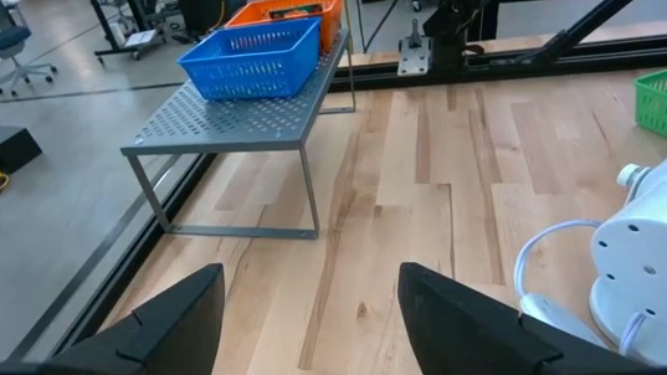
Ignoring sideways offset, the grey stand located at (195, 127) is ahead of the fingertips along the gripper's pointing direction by 36 centimetres.
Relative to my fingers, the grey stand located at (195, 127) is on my left.
